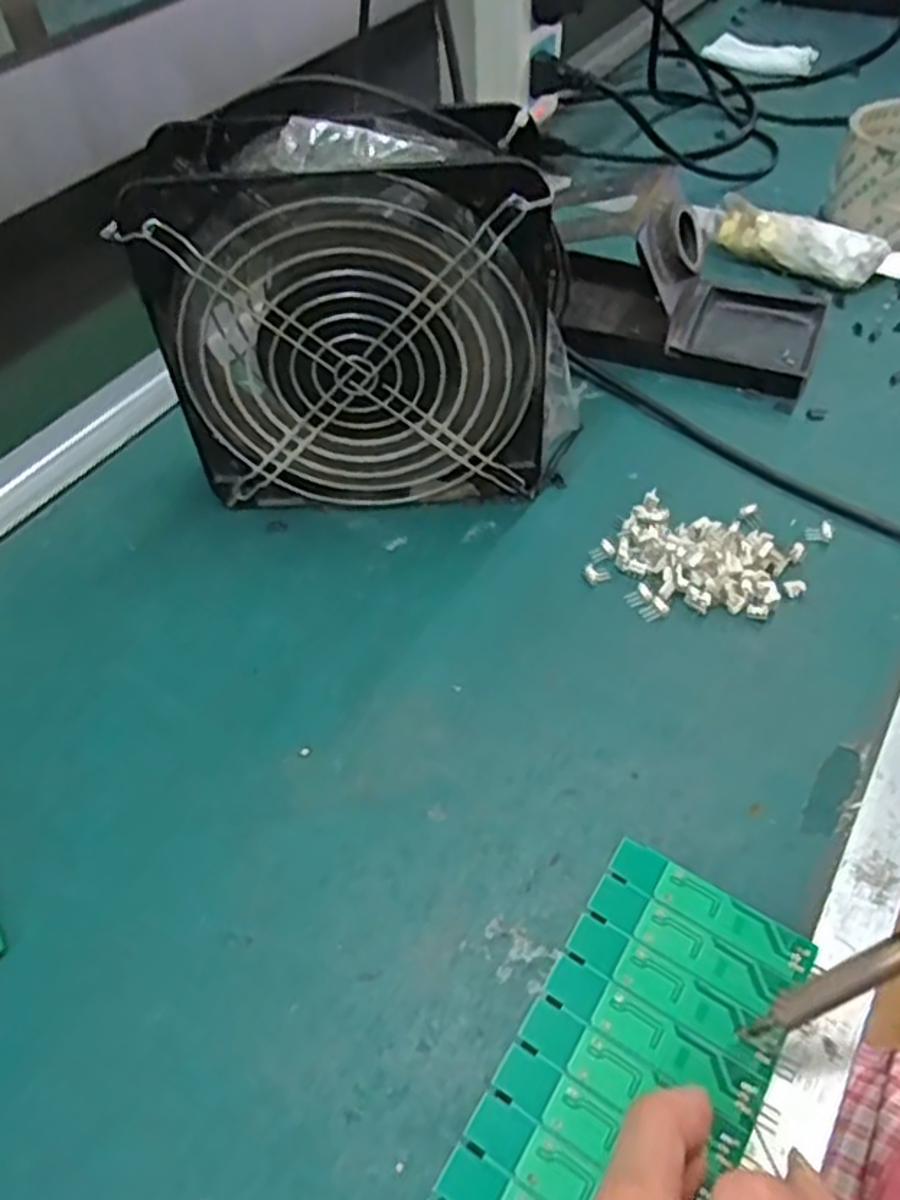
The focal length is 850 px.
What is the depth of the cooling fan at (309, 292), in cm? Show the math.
Opposite edges: (104, 241), (559, 241)
Real size ≈ 18.5 cm
Apparent size = 559 - 104 = 455 px
Distance = focal length * real size / apparent size = 850 * 18.5 / 455 = 34.6 cm
